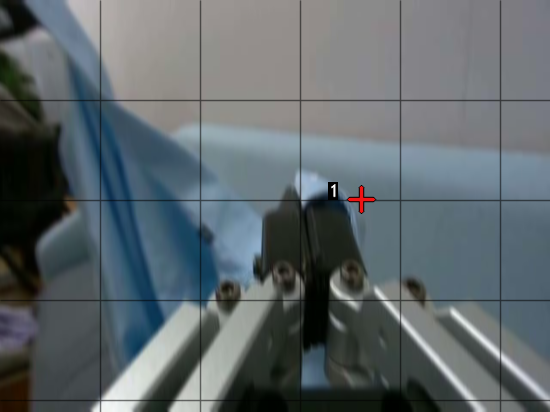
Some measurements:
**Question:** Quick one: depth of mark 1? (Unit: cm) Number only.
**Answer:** 55.9

